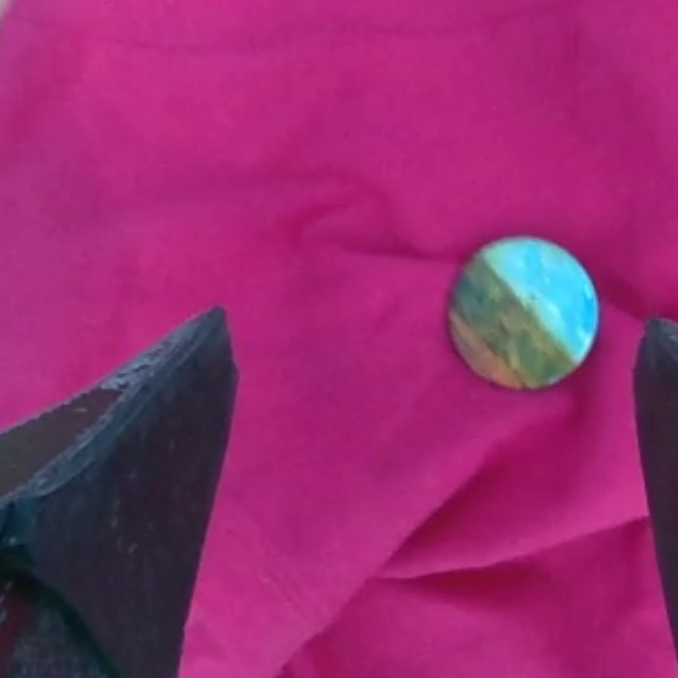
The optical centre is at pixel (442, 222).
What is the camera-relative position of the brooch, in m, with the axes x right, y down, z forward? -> (0.024, 0.026, 0.276)
